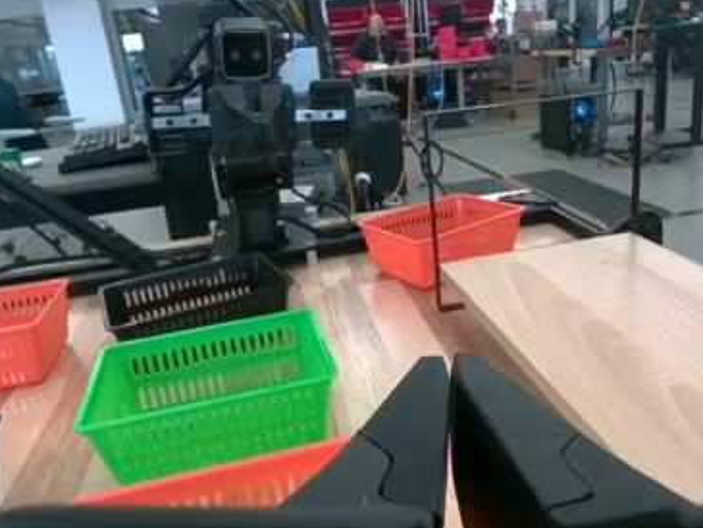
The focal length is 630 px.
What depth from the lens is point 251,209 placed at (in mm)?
760

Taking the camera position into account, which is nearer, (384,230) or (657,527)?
(657,527)

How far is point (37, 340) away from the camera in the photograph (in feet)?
1.852

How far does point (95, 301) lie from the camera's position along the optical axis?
0.760 meters

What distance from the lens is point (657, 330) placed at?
1.226 feet

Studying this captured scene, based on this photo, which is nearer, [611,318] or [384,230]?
[611,318]

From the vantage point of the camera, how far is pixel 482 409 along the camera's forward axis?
8.1 centimetres

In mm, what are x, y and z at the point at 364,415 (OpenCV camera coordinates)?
(10, 106, 435)

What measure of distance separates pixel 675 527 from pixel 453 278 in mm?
461

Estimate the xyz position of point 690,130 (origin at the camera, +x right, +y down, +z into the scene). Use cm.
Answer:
(240.3, -94.9, 424.0)

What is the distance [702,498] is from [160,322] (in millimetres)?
457

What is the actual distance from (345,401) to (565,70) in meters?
4.079

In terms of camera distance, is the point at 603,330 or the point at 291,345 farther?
the point at 291,345

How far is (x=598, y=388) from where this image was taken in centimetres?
32.9

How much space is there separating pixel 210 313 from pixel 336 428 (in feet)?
0.673

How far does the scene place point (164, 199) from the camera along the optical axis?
1221mm

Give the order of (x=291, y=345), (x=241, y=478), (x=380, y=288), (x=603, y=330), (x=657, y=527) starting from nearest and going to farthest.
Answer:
(x=657, y=527) < (x=241, y=478) < (x=603, y=330) < (x=291, y=345) < (x=380, y=288)

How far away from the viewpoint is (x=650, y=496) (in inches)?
2.24

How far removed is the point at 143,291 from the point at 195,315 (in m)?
0.077

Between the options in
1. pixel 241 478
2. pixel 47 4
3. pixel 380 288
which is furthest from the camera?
pixel 47 4

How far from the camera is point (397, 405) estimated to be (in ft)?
0.265

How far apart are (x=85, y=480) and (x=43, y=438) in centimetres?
8.1

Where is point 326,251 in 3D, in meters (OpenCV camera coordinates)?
(-0.030, -0.016, 0.789)
